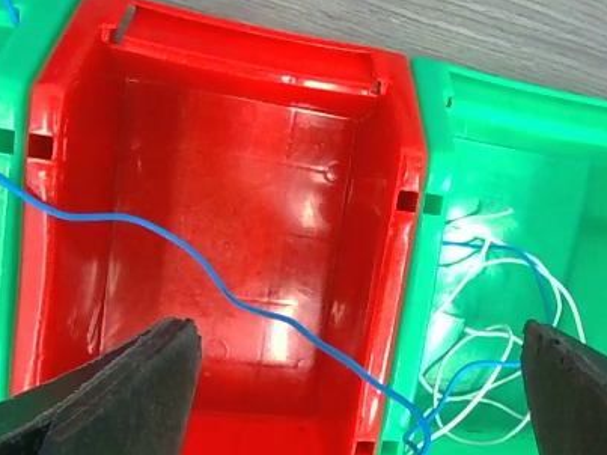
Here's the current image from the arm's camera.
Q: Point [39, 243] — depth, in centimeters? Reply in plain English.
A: The depth is 18.4 centimeters.
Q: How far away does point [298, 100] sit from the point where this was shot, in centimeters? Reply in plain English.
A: Looks like 24.2 centimeters.
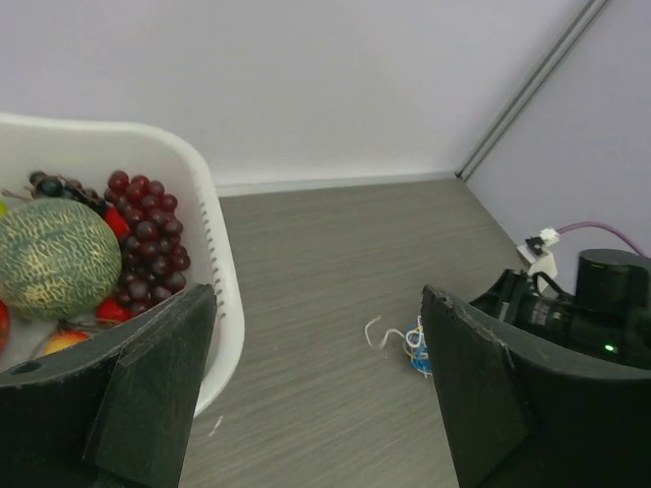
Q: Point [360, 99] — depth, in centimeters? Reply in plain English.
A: The depth is 64.2 centimeters.
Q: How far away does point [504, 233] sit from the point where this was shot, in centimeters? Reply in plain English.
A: Looks like 83.8 centimeters.
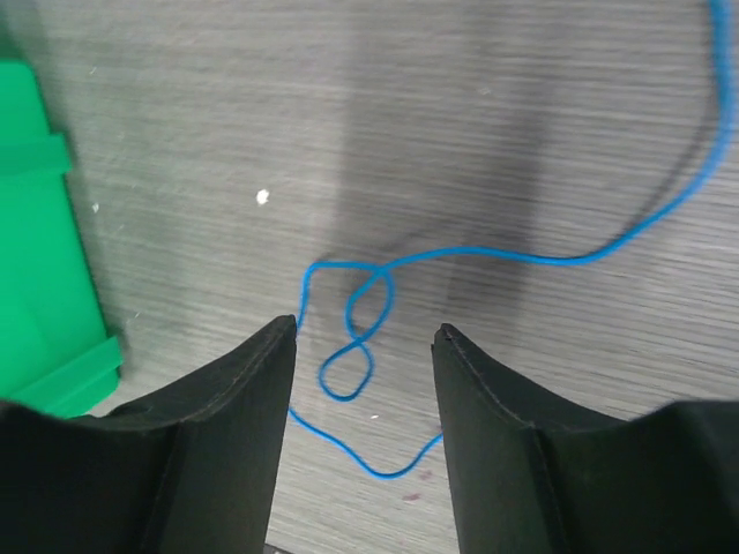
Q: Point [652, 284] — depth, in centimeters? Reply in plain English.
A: The depth is 13.1 centimeters.
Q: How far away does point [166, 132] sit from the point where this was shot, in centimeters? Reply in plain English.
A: Looks like 16.3 centimeters.
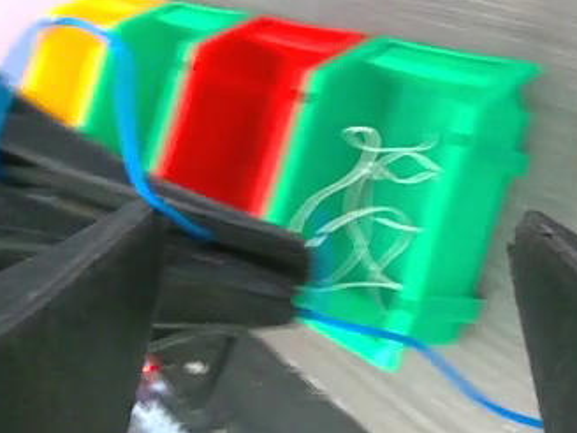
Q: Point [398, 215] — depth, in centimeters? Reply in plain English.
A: The depth is 44.6 centimeters.
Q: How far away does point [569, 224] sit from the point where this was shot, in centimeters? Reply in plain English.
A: Looks like 37.6 centimeters.
